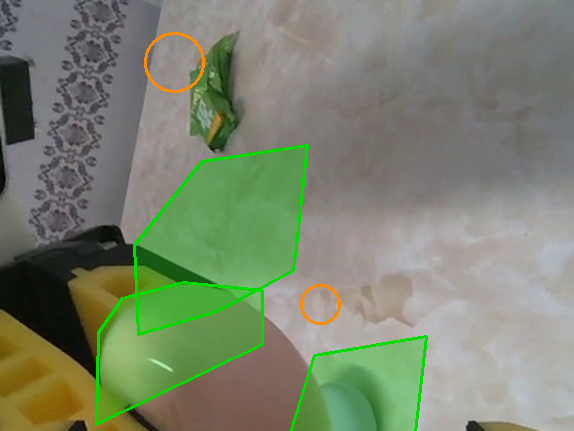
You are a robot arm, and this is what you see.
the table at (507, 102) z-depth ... 26 centimeters
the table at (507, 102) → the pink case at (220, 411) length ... 22 centimeters
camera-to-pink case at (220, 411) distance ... 9 centimeters
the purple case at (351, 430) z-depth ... 27 centimeters
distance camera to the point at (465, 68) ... 29 centimeters
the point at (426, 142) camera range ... 30 centimeters
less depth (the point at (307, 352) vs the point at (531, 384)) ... The point at (531, 384)
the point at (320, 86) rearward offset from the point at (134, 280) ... 25 centimeters
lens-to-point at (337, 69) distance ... 38 centimeters
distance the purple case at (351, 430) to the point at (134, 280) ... 17 centimeters
